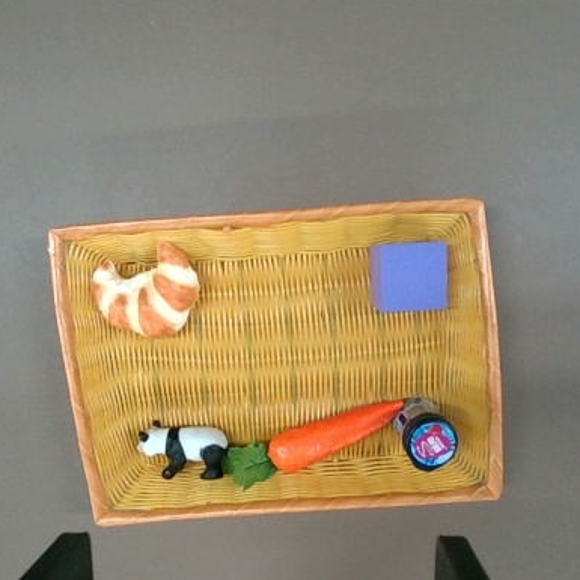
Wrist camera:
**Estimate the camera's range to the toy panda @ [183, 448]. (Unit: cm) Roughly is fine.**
Maybe 58 centimeters.

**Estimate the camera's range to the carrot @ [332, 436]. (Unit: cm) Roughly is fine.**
Maybe 58 centimeters.

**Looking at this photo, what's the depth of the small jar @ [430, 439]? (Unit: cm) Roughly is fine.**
Roughly 52 centimeters from the viewpoint.

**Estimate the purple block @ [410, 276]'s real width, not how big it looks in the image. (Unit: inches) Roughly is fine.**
3 inches wide.

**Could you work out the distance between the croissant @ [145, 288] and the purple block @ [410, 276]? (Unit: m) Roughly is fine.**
~0.24 meters

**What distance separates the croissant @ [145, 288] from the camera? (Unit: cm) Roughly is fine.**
55 centimeters or so.

